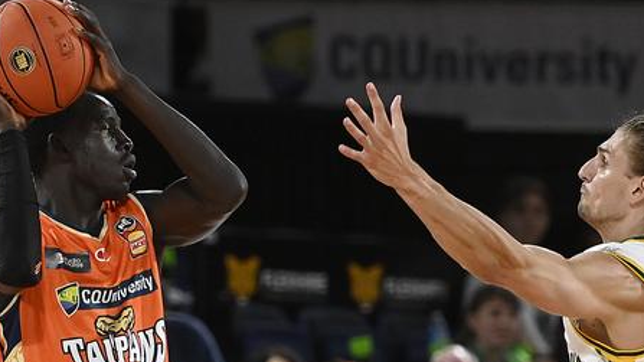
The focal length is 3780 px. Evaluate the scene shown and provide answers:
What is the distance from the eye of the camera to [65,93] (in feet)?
32.7

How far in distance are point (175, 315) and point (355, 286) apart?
147 inches

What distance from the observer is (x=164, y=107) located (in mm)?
10359

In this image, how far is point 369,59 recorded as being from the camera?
26773 millimetres

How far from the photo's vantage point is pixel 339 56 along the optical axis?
1056 inches

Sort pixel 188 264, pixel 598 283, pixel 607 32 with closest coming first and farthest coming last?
pixel 598 283 < pixel 188 264 < pixel 607 32

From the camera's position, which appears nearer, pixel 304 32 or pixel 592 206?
pixel 592 206

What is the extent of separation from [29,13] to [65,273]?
733 millimetres

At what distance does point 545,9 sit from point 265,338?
7.21 metres

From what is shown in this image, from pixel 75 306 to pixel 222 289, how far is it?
35.1 ft

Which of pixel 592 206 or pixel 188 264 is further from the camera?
pixel 188 264

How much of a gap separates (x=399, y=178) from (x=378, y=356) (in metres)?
10.7

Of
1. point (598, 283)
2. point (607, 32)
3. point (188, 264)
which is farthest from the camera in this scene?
point (607, 32)

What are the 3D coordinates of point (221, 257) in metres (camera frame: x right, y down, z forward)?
(-0.55, 0.42, 20.61)

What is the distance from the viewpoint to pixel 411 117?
24.6m

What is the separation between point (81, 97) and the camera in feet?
33.8

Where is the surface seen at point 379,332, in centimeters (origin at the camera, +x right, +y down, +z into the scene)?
(30, 80, 1997)

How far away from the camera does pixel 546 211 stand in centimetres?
2090

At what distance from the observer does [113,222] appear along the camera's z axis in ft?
33.5

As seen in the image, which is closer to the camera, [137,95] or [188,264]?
[137,95]

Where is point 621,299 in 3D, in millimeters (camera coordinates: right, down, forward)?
(744, 293, 9378)

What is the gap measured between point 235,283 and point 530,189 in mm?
1696

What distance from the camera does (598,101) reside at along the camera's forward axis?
26.7m
